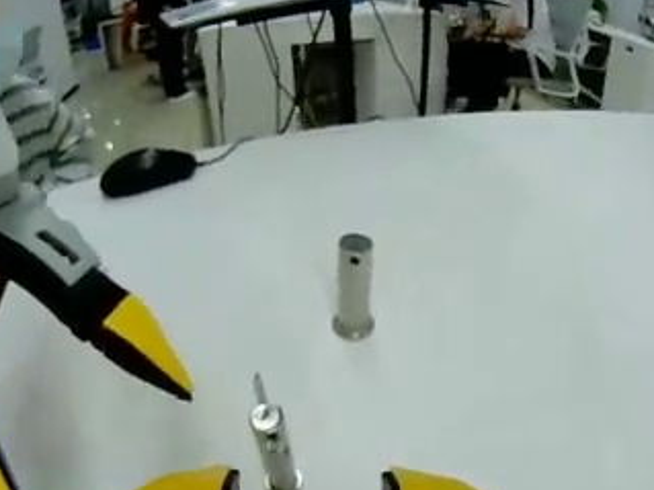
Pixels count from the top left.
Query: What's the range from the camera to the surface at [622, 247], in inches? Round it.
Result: Approx. 13in
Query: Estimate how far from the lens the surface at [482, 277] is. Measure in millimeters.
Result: Approx. 306mm
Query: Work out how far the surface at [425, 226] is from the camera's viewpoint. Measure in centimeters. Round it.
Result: Approx. 36cm
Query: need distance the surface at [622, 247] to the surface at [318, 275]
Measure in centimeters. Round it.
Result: Approx. 28cm
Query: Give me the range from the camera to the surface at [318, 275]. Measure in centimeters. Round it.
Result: Approx. 31cm
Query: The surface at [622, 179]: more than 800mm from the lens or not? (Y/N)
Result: N
